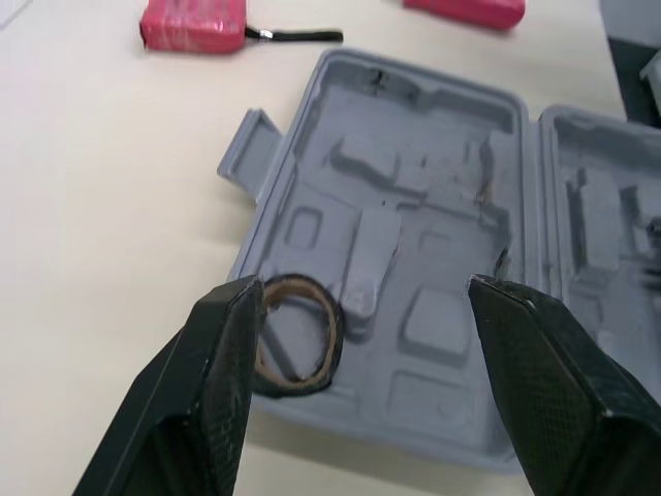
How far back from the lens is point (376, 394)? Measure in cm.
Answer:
15.4 centimetres
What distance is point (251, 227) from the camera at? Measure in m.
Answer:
0.163 metres
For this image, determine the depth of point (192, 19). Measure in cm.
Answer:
23.9 centimetres
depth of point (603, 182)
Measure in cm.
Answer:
20.7 centimetres
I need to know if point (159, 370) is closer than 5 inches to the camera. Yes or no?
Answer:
yes
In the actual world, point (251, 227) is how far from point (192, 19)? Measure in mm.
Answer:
158 millimetres
